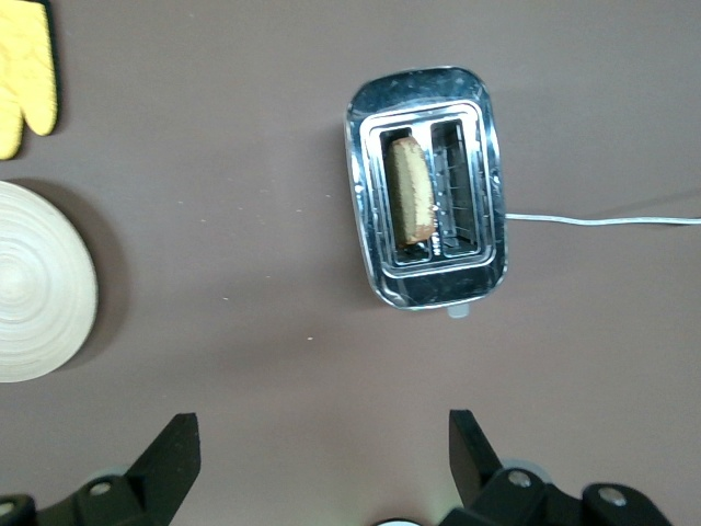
depth offset the spot at [103, 184] relative to the toaster at [482, 218] = 17.3 cm.
nearer to lens (the plate at [38, 286] / the bread at [412, 191]) = The bread.
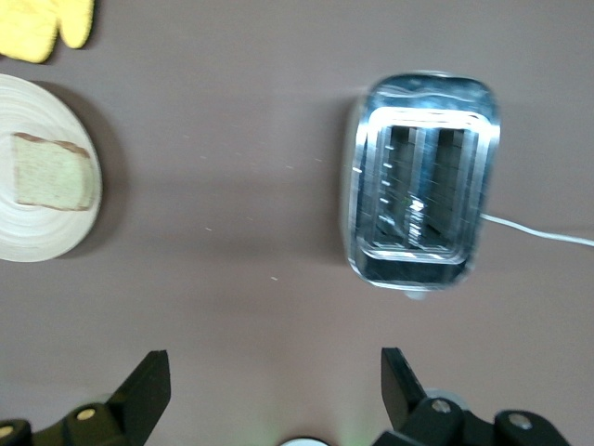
depth offset the spot at [45, 194] relative to the spot at [389, 286] = 14.3 cm.
nearer to lens (the toaster at [422, 181] / the spot at [185, 246]) = The toaster at [422, 181].
